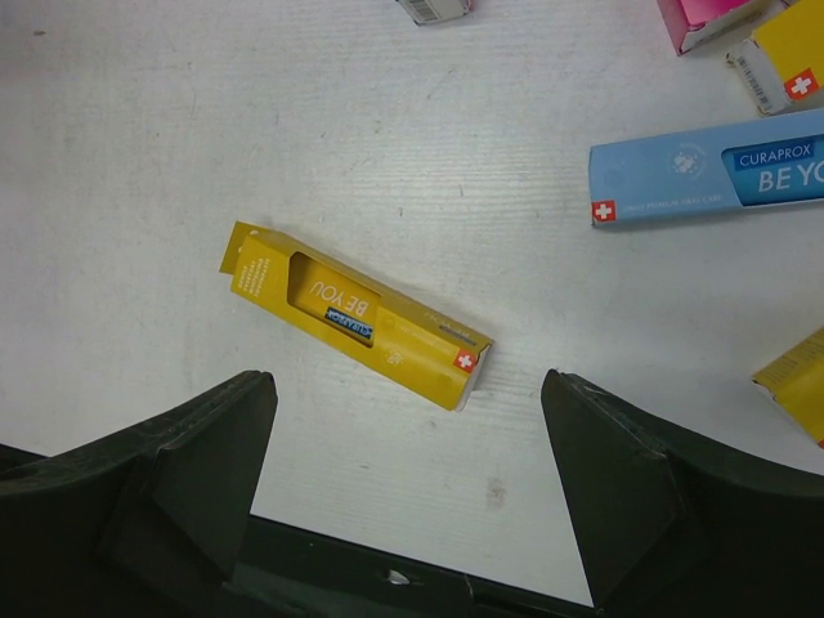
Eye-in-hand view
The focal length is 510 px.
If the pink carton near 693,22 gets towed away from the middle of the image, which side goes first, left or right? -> Right
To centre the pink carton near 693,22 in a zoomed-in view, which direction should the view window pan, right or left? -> Right
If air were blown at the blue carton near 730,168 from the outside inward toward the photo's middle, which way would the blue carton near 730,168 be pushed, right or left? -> Left
